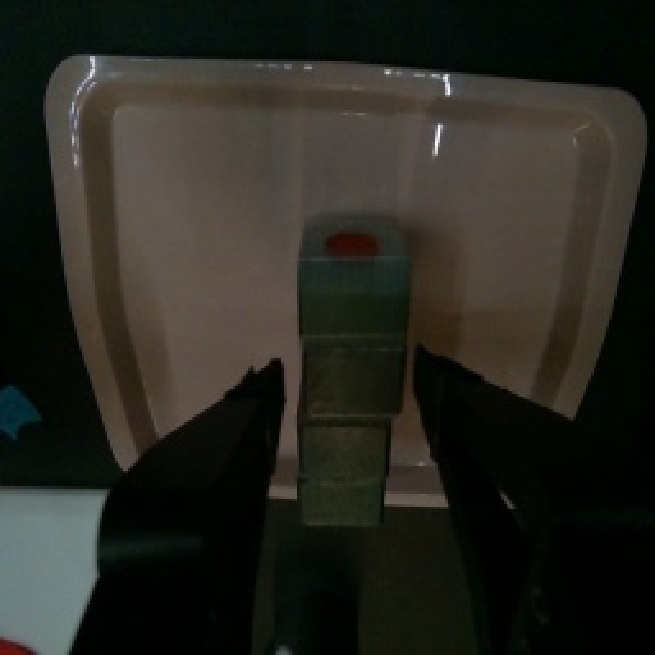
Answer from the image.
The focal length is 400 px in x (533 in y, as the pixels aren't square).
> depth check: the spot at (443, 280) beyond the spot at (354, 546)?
Nope
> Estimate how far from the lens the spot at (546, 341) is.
Around 17.9 cm
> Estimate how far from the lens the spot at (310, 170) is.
Around 15.6 cm
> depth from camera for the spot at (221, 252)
Around 16.9 cm
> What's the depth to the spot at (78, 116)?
Around 14.5 cm
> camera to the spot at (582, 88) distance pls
Around 14.1 cm
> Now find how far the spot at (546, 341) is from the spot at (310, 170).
Around 11.8 cm
